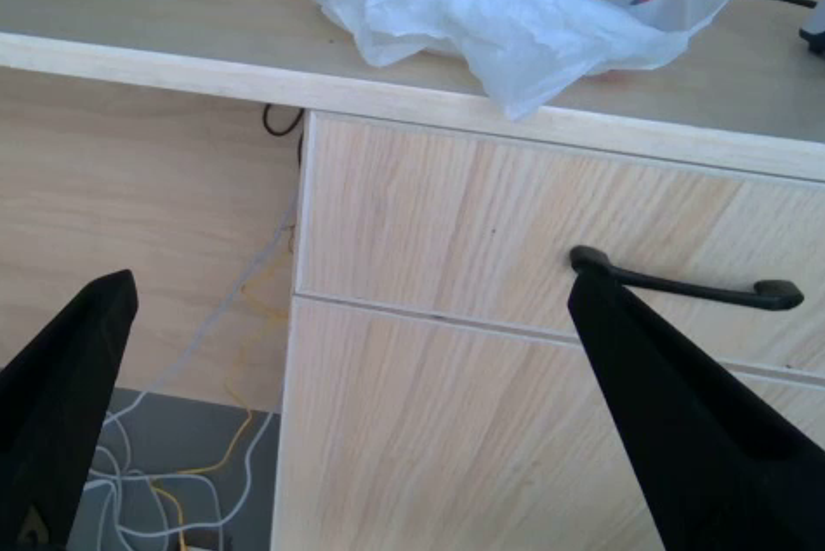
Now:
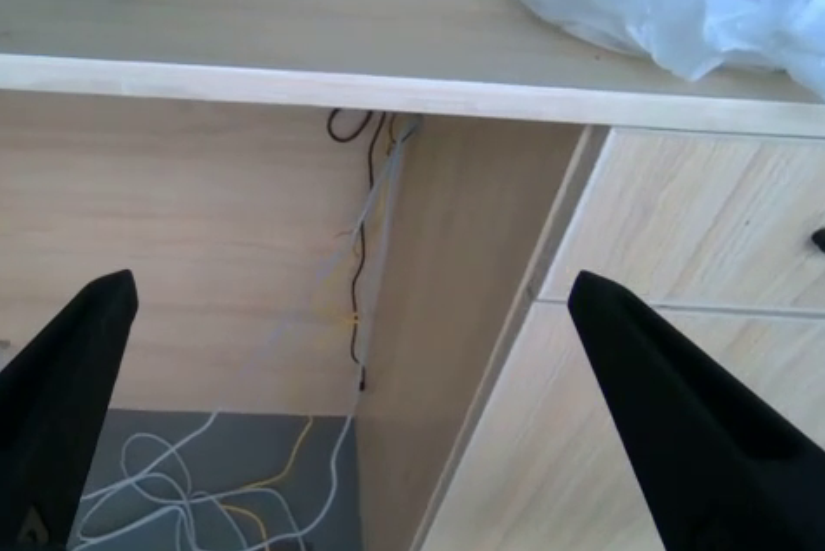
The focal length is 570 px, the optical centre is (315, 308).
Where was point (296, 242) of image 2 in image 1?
[239, 234]
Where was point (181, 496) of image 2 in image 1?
[116, 471]
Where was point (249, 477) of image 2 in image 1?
[187, 463]
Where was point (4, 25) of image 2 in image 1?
out of view
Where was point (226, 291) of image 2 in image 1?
[175, 275]
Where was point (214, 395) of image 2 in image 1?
[169, 378]
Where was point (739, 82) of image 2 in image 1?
[444, 72]
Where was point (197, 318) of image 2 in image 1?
[148, 300]
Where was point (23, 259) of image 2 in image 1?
out of view
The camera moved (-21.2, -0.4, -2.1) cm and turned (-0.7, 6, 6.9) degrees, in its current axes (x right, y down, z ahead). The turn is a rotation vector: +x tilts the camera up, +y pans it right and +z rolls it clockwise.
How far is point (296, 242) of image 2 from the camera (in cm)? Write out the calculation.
In image 1: (239, 234)
Lens distortion: small
Without the rotation = (239, 234) rotated by (0.7, -6, -6.9) degrees = (168, 239)
Disparity in x = 168 − 296 = -128 px
Pixels from centre = 168 − 315 = -147 px
Depth = (focal length × move right − pixels from centre × move ahead) / disparity = (570 × (-21.2) − (-147) × (-2.1)) / (-128) = (-12084 − 308.7) / (-128) = -12392.7 / (-128) = 96.8 cm
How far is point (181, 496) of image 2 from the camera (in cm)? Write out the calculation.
In image 1: (116, 471)
Lens distortion: small
Without the rotation = (116, 471) rotated by (0.7, -6, -6.9) degrees = (69, 497)
Disparity in x = 69 − 181 = -112 px
Pixels from centre = 69 − 315 = -246 px
Depth = (focal length × move right − pixels from centre × move ahead) / disparity = (570 × (-21.2) − (-246) × (-2.1)) / (-112) = (-12084 − 516.6) / (-112) = -12600.6 / (-112) = 112.5 cm
